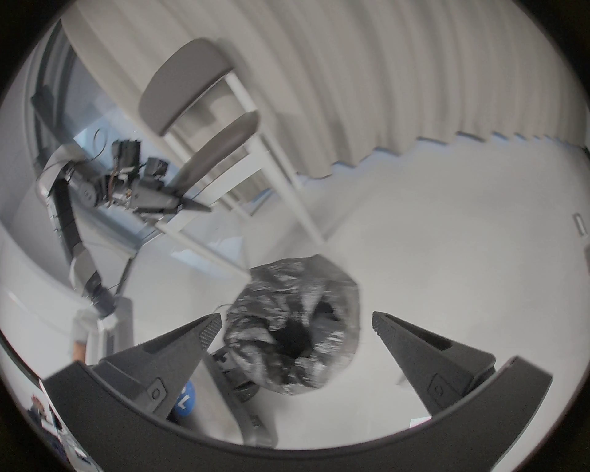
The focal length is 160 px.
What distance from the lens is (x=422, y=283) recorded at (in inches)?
13.82

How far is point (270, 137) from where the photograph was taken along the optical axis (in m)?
0.585

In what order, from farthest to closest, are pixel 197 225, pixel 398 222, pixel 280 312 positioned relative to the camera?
pixel 197 225, pixel 398 222, pixel 280 312

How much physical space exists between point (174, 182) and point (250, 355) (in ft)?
1.259

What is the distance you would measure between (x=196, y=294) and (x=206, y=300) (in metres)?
0.121

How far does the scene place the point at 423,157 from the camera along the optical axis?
53.5cm

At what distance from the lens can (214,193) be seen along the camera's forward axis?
0.334 m

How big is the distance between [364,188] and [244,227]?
640 mm

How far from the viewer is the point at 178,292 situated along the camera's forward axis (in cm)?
87.0

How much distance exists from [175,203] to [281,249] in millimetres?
467

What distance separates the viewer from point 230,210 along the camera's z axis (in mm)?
1058

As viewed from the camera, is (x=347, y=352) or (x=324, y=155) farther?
(x=324, y=155)

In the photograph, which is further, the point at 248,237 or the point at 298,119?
the point at 248,237

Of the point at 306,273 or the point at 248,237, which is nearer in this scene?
the point at 306,273

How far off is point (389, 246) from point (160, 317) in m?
1.430

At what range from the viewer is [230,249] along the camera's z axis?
828 mm

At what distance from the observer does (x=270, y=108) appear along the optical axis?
521mm

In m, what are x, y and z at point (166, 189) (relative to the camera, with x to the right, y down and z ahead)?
(-0.215, -0.080, 0.215)

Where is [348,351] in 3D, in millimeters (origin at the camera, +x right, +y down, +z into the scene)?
(76, 161, 186)

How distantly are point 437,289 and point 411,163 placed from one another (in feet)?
1.742

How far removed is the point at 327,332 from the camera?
0.656ft

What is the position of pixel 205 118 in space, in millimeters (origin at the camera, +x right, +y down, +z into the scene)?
(-411, -549, 566)

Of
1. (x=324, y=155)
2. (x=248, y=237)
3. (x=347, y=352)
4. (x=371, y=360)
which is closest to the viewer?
(x=347, y=352)
